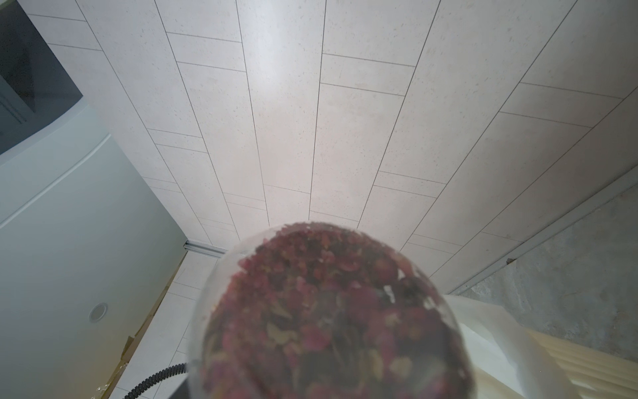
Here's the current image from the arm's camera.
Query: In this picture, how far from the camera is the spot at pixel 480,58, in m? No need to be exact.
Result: I'd estimate 0.28 meters.
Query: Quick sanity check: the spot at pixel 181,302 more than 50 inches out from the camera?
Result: No.
